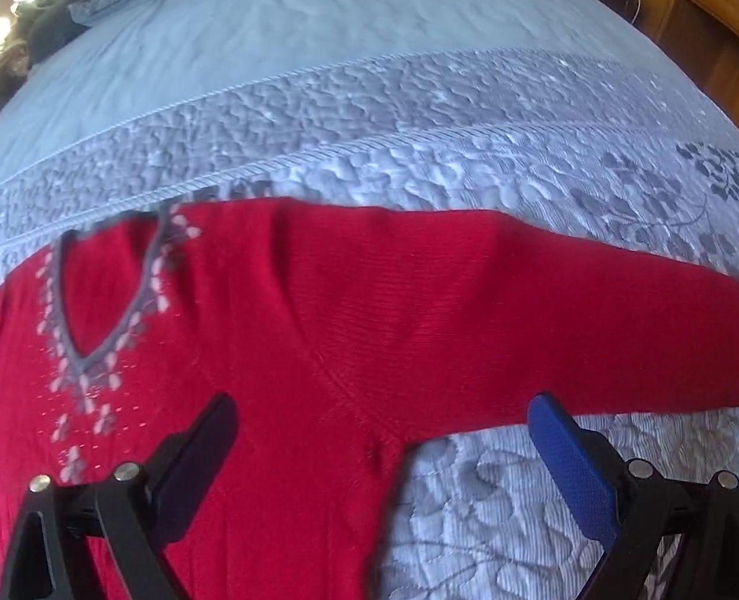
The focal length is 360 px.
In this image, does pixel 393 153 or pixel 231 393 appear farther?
pixel 393 153

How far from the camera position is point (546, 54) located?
312 millimetres

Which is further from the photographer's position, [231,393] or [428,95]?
[428,95]

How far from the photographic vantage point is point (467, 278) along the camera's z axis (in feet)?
0.620

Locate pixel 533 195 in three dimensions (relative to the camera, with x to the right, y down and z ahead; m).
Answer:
(0.110, -0.070, 0.218)

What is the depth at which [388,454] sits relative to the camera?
0.521ft

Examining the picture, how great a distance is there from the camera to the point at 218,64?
0.369 m

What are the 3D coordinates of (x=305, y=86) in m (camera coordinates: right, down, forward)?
(-0.067, -0.216, 0.316)

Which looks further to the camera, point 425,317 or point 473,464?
point 425,317

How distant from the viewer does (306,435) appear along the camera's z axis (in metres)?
0.167

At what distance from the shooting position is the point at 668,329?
16.1 cm

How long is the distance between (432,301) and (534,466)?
0.100 meters

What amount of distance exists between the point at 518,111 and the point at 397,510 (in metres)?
0.309

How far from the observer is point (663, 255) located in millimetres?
185

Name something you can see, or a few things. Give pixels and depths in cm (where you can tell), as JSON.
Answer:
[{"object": "grey quilted cover", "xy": [500, 138], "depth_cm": 24.9}, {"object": "wooden dresser", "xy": [736, 20]}, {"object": "red knit sweater", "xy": [323, 314], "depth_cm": 19.6}]

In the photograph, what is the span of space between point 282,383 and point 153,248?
0.156 metres

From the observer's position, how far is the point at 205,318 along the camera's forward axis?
20.5 centimetres

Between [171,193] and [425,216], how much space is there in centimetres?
21.5
